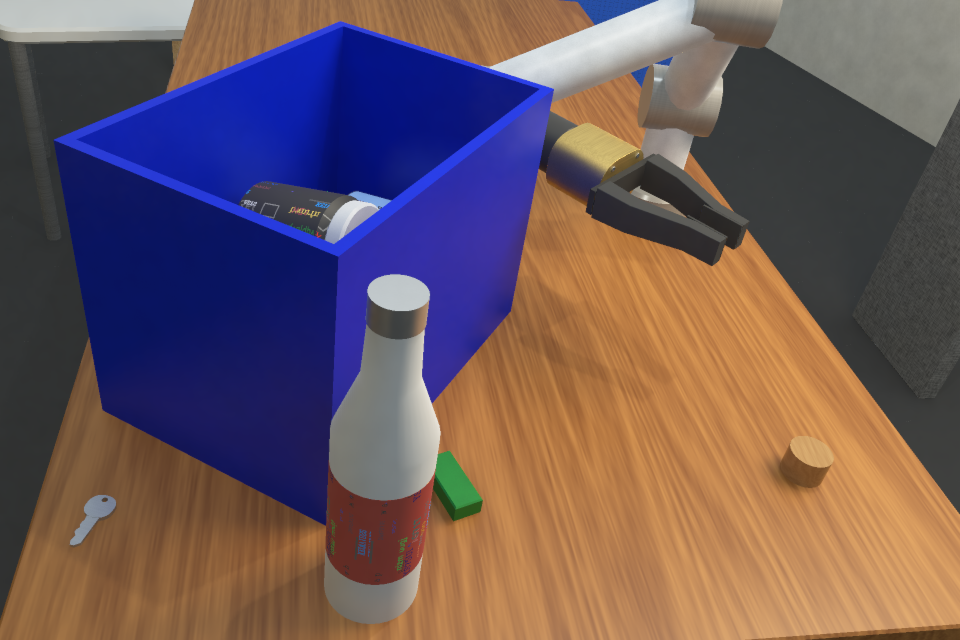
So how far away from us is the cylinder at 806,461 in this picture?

Around 66.1 centimeters.

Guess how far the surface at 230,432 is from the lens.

Around 57.5 centimeters.

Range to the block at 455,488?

Around 60.3 centimeters.

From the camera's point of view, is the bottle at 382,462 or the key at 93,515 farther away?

The key.

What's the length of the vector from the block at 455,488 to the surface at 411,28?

Around 98.0 centimeters.

